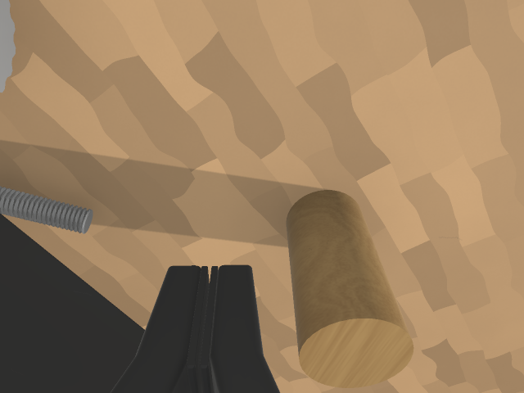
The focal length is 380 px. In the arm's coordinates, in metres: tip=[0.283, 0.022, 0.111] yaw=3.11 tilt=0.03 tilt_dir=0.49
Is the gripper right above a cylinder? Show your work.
Cylinder: pixel (342, 295)
Spot straight below the gripper: (232, 151)
Error right in the picture: about 0.039 m
Error up in the picture: about -0.020 m
Picture right, in the arm's axes = (cos(yaw), sin(yaw)) = (cos(3.11), sin(3.11)) = (-1.000, 0.032)
Picture up, in the arm's axes = (-sin(yaw), cos(yaw)) = (-0.032, -1.000)
Move = error right * picture right + error up * picture up = 0.039 * (-1.000, 0.032) + (-0.020) * (-0.032, -1.000) = (-0.038, 0.021) m
New position = tip + move = (0.283, 0.022) + (-0.038, 0.021) = (0.245, 0.043) m
Length of the move = sqrt((-0.038)^2 + 0.021^2) = 0.043 m
Lined up (within 0.02 m)? 0.043 >= 0.02, so no
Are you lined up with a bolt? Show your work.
Bolt: pixel (44, 210)
Spot straight below the gripper: (232, 151)
Error right in the picture: about -0.082 m
Error up in the picture: about -0.023 m
Picture right, in the arm's axes = (cos(yaw), sin(yaw)) = (cos(3.11), sin(3.11)) = (-1.000, 0.032)
Picture up, in the arm's axes = (-sin(yaw), cos(yaw)) = (-0.032, -1.000)
Move = error right * picture right + error up * picture up = -0.082 * (-1.000, 0.032) + (-0.023) * (-0.032, -1.000) = (0.083, 0.020) m
New position = tip + move = (0.283, 0.022) + (0.083, 0.020) = (0.366, 0.042) m
Length of the move = sqrt(0.083^2 + 0.020^2) = 0.085 m
Lined up (within 0.02 m)? 0.085 >= 0.02, so no
